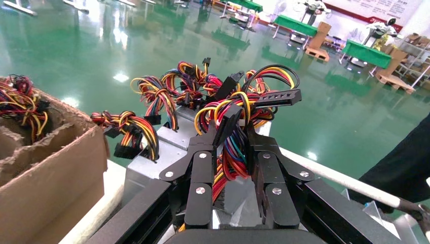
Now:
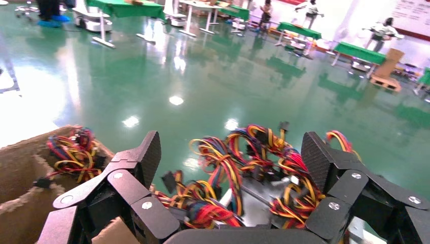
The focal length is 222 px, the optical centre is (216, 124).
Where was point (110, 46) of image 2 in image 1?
[30, 13]
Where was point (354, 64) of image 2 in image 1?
[292, 37]
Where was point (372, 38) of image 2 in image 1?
[306, 12]
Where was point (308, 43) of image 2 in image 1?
[250, 16]
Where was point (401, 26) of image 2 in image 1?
[329, 1]
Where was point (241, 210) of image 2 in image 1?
[175, 126]
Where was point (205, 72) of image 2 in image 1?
[150, 46]
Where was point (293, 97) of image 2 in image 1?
[238, 68]
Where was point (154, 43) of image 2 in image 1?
[87, 12]
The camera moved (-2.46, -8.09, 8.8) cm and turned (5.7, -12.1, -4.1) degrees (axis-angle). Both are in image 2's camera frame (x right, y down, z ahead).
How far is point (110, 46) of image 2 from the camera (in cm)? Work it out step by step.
In image 1: (30, 13)
Lens distortion: small
With the camera's turn undone = (30, 13) rotated by (-5.7, 12.1, 4.1) degrees = (110, 42)
Shift in y = 42 - 46 = -4 px, too small to triangulate
Depth by eye: about 339.3 cm
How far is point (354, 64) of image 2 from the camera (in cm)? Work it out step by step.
In image 1: (292, 37)
Lens distortion: small
With the camera's turn undone = (292, 37) rotated by (-5.7, 12.1, 4.1) degrees = (352, 62)
Shift in x = 352 - 354 = -2 px, too small to triangulate
Depth by eye: about 525.7 cm
